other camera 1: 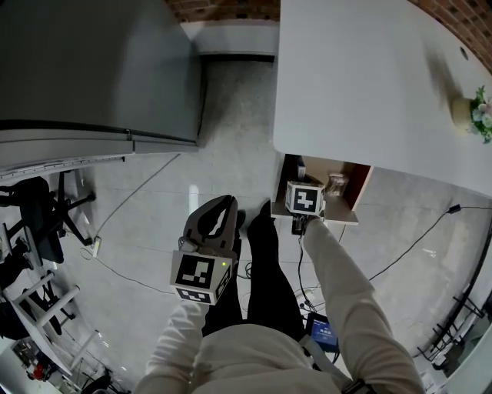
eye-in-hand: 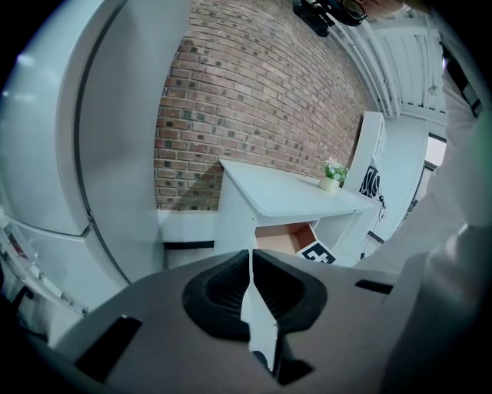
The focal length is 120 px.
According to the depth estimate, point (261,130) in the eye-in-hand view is 72 centimeters from the camera.
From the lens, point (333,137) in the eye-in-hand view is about 100 centimeters away.
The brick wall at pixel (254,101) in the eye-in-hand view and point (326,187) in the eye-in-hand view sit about 68 centimeters from each other.
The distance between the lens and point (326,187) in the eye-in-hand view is 59 centimeters.
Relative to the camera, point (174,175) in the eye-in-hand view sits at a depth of 64 centimeters.
